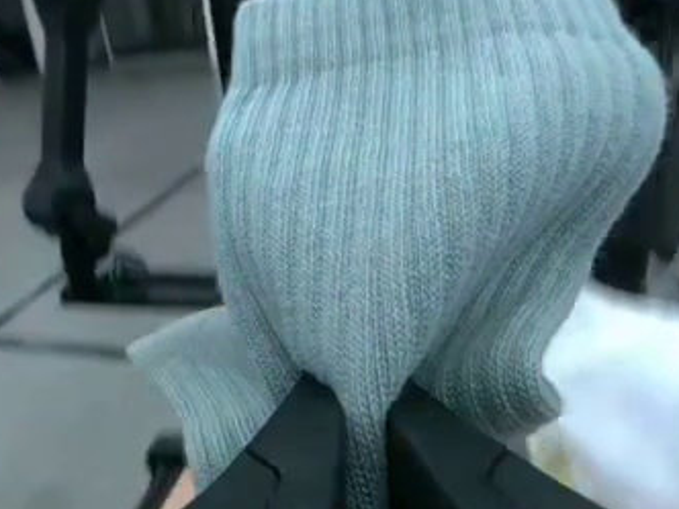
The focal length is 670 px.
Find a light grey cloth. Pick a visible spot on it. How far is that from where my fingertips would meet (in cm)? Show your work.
Where the fingertips would meet: pixel (346, 395), depth ≈ 10.9 cm
Light grey cloth: pixel (436, 137), depth ≈ 9.6 cm
Ahead = object depth - fingertip depth = 9.6 - 10.9 = -1.3 cm
Right of the fingertips ≈ 1.2 cm
Down from the fingertips ≈ -4.0 cm
Straight-line distance = √(ahead² + right² + down²) = √((-1.3)² + 1.2² + (-4.0)²) = 4.4 cm
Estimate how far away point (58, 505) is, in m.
1.69
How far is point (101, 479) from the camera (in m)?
1.76
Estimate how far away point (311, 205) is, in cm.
9.8
